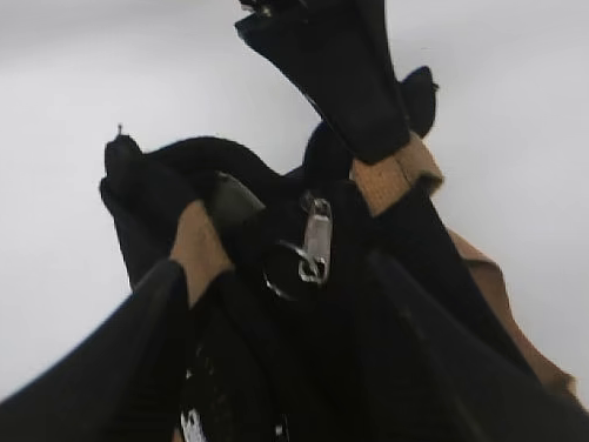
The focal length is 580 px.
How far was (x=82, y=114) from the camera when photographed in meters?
0.398

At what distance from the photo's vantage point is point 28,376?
338 mm

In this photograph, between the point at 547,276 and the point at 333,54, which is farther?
the point at 547,276

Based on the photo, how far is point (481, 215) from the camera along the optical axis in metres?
0.375

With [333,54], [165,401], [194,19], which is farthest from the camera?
[194,19]

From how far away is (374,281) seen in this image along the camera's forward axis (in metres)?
0.109

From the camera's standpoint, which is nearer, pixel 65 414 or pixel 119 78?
pixel 65 414

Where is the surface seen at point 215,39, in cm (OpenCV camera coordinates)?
(-5.9, -13.5, 42.2)

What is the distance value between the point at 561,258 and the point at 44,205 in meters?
0.331

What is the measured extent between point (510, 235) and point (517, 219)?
0.013 m

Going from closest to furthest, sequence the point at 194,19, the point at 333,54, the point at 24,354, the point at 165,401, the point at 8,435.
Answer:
the point at 8,435 < the point at 165,401 < the point at 333,54 < the point at 24,354 < the point at 194,19

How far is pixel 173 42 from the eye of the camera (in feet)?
1.378

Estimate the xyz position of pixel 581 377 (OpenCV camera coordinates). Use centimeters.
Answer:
(16.4, 8.9, 34.3)

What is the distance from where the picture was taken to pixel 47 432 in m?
0.065

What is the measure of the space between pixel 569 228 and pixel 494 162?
2.42 inches

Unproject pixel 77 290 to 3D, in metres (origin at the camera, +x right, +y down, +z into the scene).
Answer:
(-0.133, 0.043, 0.356)

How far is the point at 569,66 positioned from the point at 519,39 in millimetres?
40

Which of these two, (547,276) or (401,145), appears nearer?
(401,145)

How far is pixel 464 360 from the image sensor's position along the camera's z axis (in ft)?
0.274

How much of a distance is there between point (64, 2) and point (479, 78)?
0.315 m

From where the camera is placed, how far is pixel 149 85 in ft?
1.336

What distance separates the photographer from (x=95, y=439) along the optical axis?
0.064 meters

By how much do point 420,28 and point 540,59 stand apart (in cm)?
8.8
